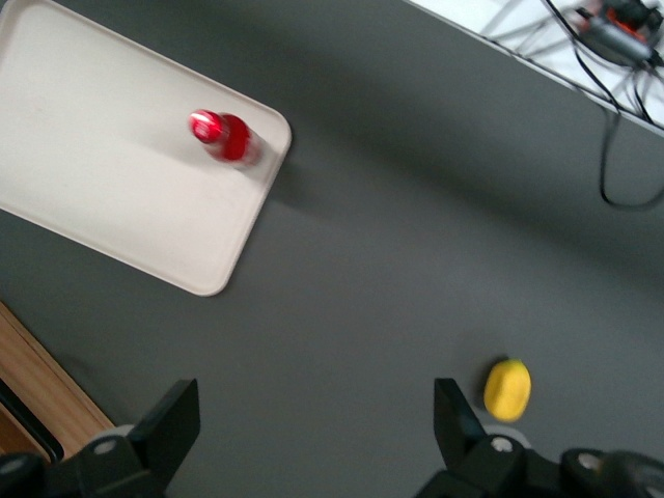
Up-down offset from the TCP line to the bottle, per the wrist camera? up 13.0 cm
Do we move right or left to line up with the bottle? left
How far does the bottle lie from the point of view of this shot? 40.3 cm
